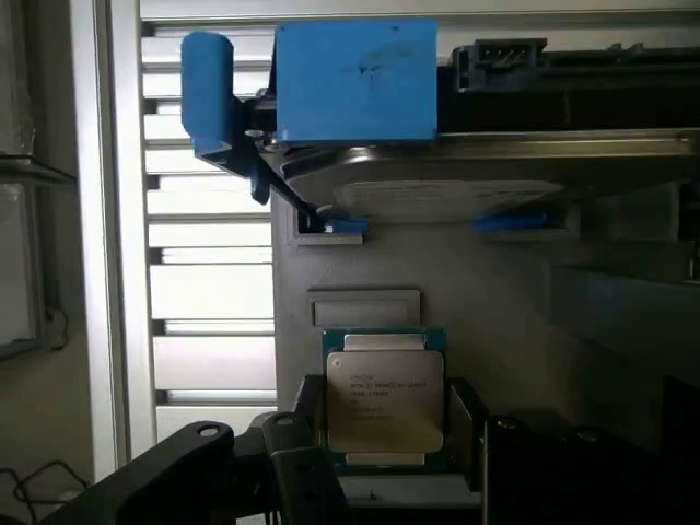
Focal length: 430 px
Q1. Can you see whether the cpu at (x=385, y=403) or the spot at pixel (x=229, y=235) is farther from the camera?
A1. The spot at pixel (x=229, y=235).

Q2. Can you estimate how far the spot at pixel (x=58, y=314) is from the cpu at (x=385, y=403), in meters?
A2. 1.189 m.

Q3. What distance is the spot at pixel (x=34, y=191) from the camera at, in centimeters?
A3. 101.2 cm.

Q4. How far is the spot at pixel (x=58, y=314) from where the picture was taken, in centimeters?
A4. 106.7 cm.

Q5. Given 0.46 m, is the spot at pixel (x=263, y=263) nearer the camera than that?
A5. Yes.

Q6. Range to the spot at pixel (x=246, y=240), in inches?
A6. 9.1 in.

